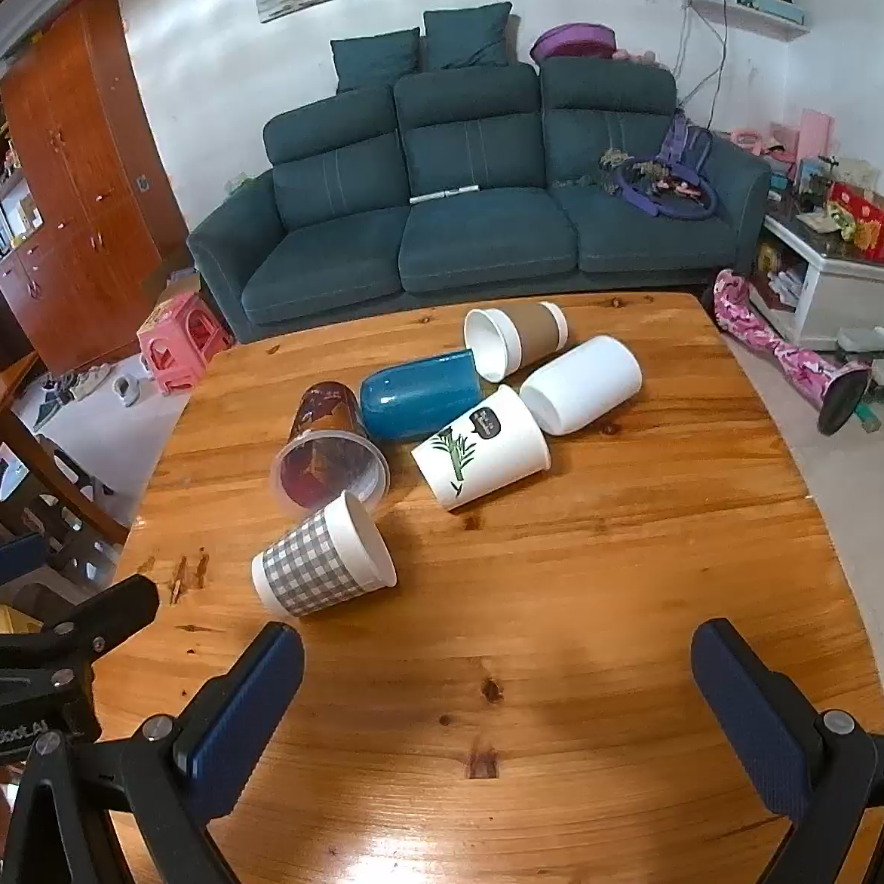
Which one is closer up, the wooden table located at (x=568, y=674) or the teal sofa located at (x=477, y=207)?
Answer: In the comparison between the wooden table located at (x=568, y=674) and the teal sofa located at (x=477, y=207), the closer to the camera is the wooden table.
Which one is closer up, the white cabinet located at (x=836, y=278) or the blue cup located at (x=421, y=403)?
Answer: In the comparison between the white cabinet located at (x=836, y=278) and the blue cup located at (x=421, y=403), the closer to the camera is the blue cup.
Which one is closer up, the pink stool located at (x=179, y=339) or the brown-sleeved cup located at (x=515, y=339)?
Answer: In the comparison between the pink stool located at (x=179, y=339) and the brown-sleeved cup located at (x=515, y=339), the closer to the camera is the brown-sleeved cup.
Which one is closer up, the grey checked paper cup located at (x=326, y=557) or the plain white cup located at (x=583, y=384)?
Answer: In the comparison between the grey checked paper cup located at (x=326, y=557) and the plain white cup located at (x=583, y=384), the closer to the camera is the grey checked paper cup.
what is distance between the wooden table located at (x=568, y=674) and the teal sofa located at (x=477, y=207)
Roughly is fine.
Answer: The Euclidean distance from the wooden table located at (x=568, y=674) to the teal sofa located at (x=477, y=207) measures 1.62 m.
